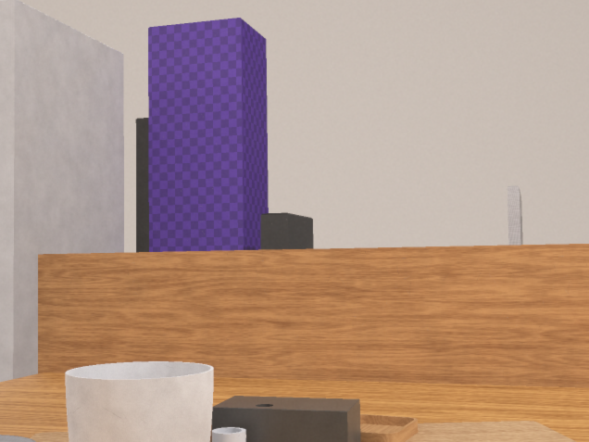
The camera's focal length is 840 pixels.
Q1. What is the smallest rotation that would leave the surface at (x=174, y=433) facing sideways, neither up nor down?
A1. ~5 degrees

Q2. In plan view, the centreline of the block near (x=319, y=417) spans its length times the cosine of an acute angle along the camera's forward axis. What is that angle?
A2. ~76 degrees

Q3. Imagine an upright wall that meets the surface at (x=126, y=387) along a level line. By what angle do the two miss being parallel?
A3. ~1 degree

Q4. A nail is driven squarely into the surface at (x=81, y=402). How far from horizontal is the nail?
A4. ~3 degrees

